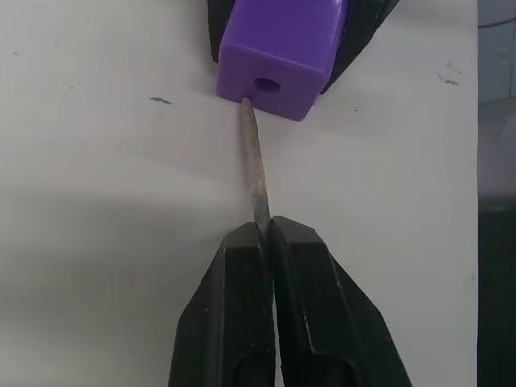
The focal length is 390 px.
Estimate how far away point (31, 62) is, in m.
0.12
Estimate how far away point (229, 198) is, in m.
0.11
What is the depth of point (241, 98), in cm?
11.9
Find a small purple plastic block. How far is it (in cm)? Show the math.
Pixel: (284, 27)
Opposite edges: (228, 22), (334, 54)
Apparent size = sqrt((334 - 228)^2 + (54 - 22)^2) = 111 px
Actual size: about 2.9 cm
Depth = focal length * actual size / apparent size = 390 * 2.9 / 111 = 10.2 cm
